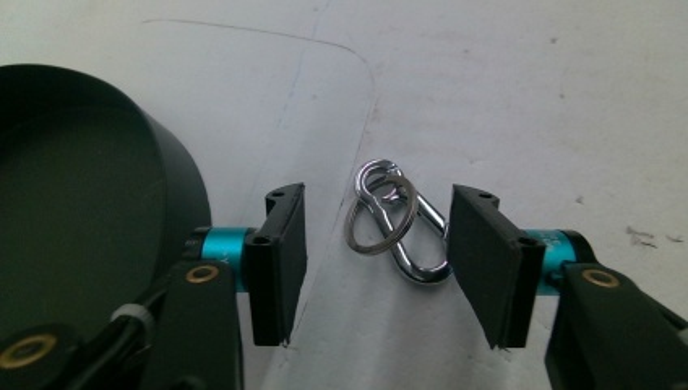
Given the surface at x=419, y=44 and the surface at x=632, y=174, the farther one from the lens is the surface at x=419, y=44.
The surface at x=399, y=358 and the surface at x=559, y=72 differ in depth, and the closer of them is the surface at x=399, y=358.
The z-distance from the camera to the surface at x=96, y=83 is 134 mm.
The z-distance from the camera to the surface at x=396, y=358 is 112 mm.
